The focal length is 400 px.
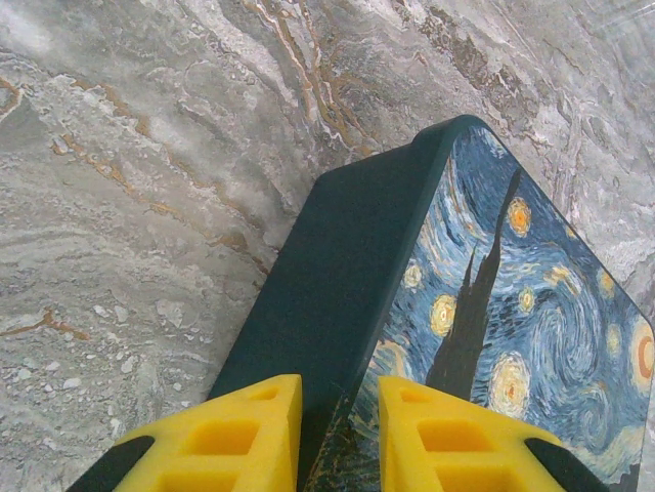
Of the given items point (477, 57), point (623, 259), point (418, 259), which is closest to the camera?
point (418, 259)

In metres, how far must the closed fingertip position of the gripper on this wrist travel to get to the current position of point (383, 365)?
0.014

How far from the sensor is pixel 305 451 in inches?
3.48

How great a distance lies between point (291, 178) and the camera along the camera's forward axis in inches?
6.65

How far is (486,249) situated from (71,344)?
13.0 centimetres

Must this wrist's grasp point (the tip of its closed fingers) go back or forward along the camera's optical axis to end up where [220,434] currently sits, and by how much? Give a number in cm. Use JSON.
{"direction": "back", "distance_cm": 2.2}

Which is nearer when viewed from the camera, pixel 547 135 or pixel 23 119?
pixel 23 119

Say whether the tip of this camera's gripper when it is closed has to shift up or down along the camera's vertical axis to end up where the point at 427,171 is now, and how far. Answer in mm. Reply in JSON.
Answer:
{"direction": "up", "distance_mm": 55}

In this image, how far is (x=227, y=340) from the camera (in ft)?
0.500

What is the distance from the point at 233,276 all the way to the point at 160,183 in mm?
43

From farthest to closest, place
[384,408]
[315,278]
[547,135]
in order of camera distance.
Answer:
[547,135] → [315,278] → [384,408]

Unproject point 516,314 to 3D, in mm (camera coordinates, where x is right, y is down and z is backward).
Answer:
(60, 21, -125)

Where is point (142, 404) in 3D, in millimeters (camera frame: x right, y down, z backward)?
(-62, 53, -135)

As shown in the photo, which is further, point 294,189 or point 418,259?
point 294,189

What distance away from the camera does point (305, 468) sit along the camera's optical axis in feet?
0.283

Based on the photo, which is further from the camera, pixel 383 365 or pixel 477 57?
pixel 477 57

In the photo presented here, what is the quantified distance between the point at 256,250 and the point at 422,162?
75 millimetres

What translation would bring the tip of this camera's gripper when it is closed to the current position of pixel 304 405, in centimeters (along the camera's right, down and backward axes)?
(-0.7, 0.4, -0.4)

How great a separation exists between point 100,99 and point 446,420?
0.446ft

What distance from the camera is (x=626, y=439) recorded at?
16.8 centimetres

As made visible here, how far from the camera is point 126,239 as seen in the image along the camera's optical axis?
0.434 ft

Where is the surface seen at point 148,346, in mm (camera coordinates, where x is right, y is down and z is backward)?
(-60, 34, -136)

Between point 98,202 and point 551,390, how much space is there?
16.3 cm

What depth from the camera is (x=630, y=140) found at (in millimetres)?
401

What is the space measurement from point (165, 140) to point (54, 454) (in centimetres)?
10.5

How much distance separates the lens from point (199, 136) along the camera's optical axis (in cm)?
14.7

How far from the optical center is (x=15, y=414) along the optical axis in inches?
4.54
